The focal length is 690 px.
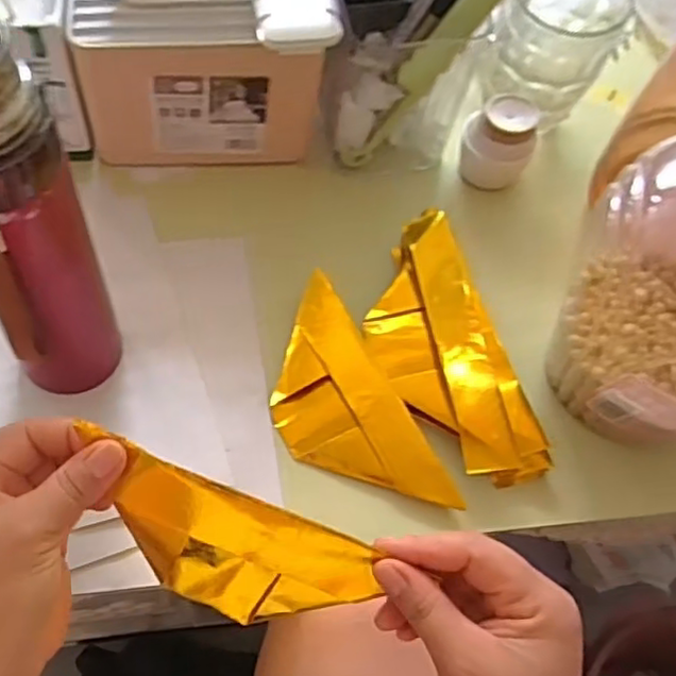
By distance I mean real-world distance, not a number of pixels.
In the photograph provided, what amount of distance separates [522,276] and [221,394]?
24.6 cm

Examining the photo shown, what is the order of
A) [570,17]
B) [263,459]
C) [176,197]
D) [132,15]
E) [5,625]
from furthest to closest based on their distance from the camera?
[570,17] → [176,197] → [132,15] → [263,459] → [5,625]

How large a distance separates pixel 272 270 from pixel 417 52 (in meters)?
0.167

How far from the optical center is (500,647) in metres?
0.288

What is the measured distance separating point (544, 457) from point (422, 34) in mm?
285

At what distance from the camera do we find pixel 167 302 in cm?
46.9

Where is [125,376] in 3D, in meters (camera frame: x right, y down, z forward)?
(-0.137, 0.025, 0.430)

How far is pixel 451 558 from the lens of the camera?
311 mm

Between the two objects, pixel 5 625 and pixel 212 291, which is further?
pixel 212 291

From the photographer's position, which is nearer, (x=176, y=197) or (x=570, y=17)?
(x=176, y=197)

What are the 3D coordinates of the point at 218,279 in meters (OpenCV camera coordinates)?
(-0.086, -0.039, 0.490)

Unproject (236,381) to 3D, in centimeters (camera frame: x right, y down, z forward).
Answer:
(-6.7, 2.9, 44.5)

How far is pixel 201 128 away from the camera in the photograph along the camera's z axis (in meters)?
0.514

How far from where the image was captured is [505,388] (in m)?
0.460

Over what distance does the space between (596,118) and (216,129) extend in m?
0.307

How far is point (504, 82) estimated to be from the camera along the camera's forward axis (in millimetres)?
561

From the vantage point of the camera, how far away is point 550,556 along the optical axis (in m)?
0.788

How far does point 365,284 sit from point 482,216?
0.403ft

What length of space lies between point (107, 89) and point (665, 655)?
700 millimetres

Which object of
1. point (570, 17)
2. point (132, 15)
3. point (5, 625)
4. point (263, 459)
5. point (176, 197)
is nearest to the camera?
point (5, 625)

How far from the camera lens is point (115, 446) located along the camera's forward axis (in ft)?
0.950

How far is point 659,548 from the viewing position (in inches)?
29.74

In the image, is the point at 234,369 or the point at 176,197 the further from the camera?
the point at 176,197
